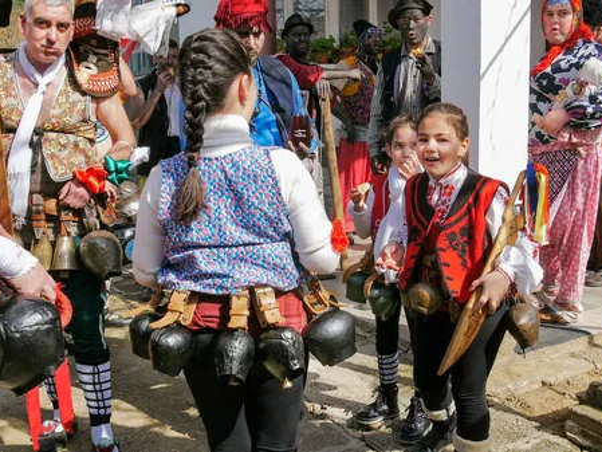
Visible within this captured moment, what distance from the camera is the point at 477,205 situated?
2892 millimetres

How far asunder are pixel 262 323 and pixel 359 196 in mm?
1344

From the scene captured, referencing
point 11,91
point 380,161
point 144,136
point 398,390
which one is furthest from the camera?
point 144,136

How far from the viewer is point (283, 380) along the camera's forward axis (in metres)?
2.27

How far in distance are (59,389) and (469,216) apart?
6.72 ft

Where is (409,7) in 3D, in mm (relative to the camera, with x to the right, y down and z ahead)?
(784, -1577, 5452)

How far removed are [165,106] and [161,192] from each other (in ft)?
14.6

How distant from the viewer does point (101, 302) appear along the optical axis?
135 inches

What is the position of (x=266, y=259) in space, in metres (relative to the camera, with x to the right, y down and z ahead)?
(-0.11, 0.10, 2.31)

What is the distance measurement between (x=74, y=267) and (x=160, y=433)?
3.30 feet

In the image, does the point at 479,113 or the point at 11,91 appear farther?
the point at 479,113

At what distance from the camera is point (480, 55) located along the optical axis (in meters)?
4.32

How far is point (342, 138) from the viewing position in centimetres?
769

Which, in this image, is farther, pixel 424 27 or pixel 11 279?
pixel 424 27

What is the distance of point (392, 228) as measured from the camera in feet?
10.6

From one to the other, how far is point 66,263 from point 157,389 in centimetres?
129

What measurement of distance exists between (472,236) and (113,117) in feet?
5.70

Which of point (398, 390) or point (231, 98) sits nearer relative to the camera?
point (231, 98)

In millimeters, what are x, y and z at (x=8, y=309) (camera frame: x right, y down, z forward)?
(-795, 226, 2046)

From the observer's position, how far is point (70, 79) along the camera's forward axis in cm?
336

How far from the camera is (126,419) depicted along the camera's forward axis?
3.90 meters

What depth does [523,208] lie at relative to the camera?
2.94 metres

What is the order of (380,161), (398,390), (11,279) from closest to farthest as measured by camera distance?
(11,279) < (398,390) < (380,161)
